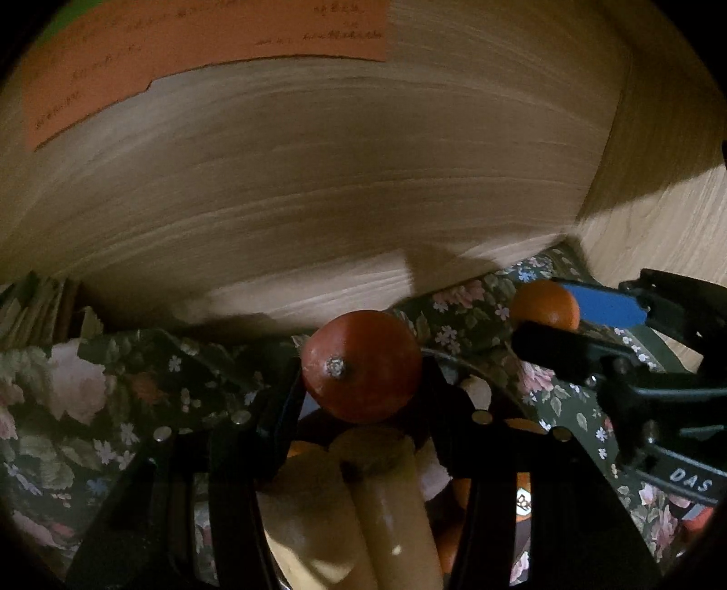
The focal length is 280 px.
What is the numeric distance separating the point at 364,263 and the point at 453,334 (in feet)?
0.321

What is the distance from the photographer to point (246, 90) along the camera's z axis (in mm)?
90

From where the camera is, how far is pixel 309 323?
211 mm

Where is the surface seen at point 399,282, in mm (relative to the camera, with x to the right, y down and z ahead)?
(31, -11, 223)

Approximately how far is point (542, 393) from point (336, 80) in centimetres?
25.4

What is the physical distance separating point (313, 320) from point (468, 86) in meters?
0.195

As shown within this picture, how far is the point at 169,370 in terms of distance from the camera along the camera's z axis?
0.126 m

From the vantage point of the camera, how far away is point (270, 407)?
0.270ft

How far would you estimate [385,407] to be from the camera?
10.0 centimetres

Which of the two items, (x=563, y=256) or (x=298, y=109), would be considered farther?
(x=563, y=256)

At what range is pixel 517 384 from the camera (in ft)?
0.630

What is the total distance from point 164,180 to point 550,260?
370 mm

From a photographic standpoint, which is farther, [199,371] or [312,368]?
[199,371]

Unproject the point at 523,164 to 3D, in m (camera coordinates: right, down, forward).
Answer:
(0.134, -0.108, 0.184)

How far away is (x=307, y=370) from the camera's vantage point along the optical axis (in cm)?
10.4

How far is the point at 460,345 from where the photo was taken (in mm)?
218

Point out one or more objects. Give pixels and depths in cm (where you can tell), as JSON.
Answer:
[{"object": "dark floral cloth", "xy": [114, 386]}, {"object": "reddish fruit", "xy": [361, 366], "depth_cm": 9.8}]

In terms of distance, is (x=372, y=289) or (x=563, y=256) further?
(x=563, y=256)
